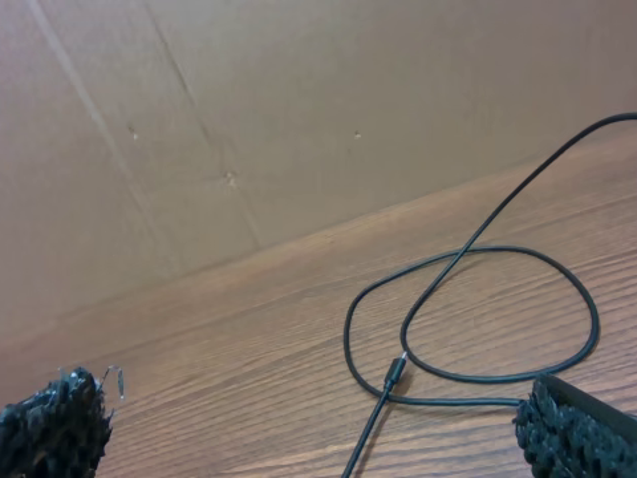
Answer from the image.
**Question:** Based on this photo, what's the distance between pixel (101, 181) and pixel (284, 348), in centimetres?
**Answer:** 40.4

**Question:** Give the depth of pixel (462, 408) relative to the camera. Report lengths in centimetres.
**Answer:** 29.9

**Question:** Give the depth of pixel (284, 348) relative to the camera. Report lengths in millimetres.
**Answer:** 431

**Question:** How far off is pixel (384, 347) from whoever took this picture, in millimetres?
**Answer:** 380

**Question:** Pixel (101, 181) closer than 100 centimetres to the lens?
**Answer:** Yes.

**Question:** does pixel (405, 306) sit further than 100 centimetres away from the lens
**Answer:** No.

